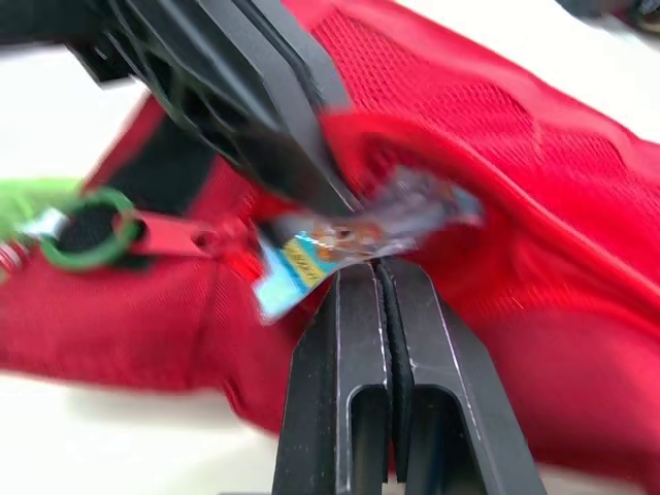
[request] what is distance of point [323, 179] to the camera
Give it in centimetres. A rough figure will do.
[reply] approximately 9 cm
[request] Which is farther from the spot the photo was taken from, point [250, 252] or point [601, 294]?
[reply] point [250, 252]
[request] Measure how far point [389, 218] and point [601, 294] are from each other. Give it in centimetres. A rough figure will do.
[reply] approximately 5 cm
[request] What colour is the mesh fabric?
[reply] The mesh fabric is red.
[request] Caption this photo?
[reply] Black gripper jaws hold a shiny, crinkled wrapper against a mesh fabric bag on a pale surface.
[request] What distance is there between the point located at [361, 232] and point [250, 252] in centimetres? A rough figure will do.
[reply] approximately 3 cm
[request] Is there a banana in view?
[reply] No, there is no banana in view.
